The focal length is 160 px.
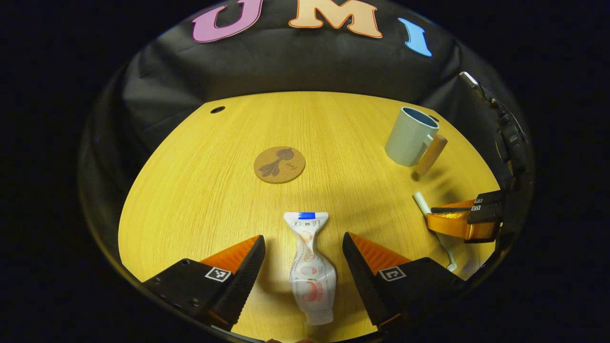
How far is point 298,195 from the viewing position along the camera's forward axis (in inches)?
7.13

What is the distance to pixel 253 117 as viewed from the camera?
0.319 m

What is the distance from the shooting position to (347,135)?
270 mm

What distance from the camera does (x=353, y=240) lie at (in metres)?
0.119

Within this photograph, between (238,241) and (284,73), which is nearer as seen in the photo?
(238,241)

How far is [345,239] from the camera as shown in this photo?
132 millimetres

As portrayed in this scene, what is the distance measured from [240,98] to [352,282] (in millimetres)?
593

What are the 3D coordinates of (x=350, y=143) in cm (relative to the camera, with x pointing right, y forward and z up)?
(8.1, 25.3, 6.2)

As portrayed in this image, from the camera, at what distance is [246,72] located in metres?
0.376

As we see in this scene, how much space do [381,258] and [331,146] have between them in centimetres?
20.1

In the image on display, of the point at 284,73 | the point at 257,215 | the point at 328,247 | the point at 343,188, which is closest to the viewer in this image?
the point at 328,247

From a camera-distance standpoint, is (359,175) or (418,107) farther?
(418,107)

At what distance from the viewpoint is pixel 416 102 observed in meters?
0.433

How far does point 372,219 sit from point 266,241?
12.1cm

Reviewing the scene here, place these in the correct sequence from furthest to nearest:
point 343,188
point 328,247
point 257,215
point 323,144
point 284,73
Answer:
point 284,73, point 323,144, point 343,188, point 257,215, point 328,247

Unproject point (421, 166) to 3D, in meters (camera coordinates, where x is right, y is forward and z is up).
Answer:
(0.162, 0.166, 0.013)

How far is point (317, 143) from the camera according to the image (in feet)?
0.821

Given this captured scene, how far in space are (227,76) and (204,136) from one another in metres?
0.314

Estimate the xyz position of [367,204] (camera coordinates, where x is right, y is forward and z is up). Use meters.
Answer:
(0.076, 0.172, -0.041)

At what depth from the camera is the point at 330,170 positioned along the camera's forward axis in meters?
0.208

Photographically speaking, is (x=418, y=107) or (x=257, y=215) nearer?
(x=257, y=215)

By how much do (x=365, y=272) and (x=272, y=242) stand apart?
10.0 centimetres

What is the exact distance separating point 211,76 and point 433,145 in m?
0.663
